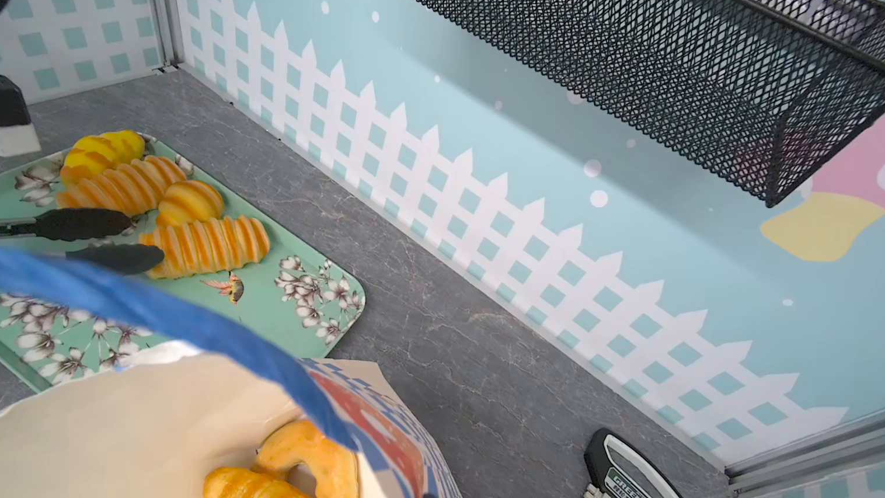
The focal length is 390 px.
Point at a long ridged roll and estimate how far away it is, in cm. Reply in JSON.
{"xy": [130, 188], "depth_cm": 49.4}
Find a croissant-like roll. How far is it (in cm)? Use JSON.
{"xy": [220, 244], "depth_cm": 48.2}
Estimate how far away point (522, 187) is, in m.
0.537
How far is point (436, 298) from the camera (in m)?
0.584
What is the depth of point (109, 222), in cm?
46.0
